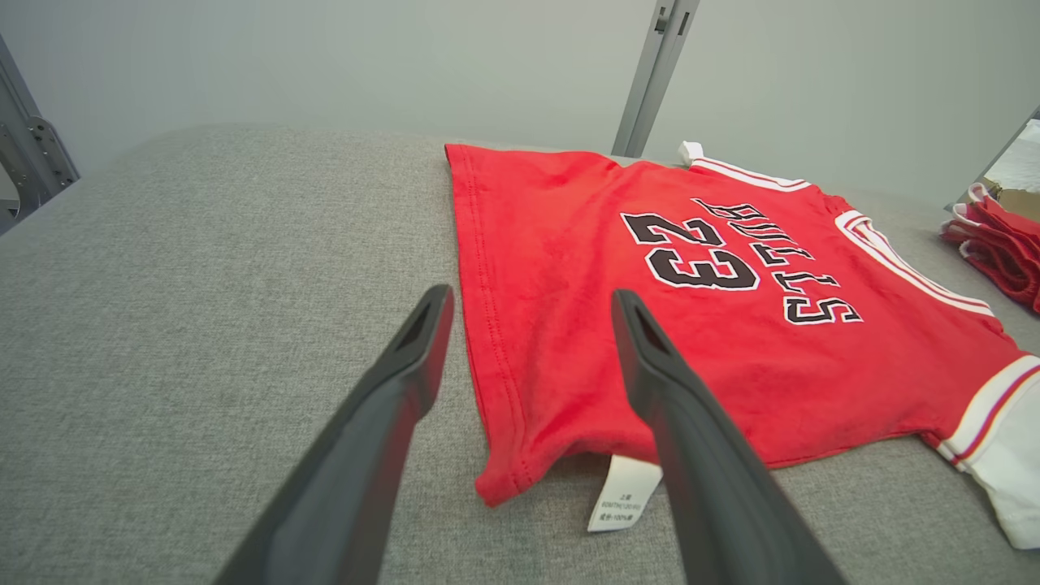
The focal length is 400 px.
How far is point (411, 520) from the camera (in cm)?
15.1
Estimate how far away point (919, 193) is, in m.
0.849
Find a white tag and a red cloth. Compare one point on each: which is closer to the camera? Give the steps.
White tag: at (634, 476), depth ~ 15.5 cm
Red cloth: at (842, 354), depth ~ 23.7 cm
Comparison: 15.5 < 23.7
Answer: white tag
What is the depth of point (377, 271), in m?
0.236
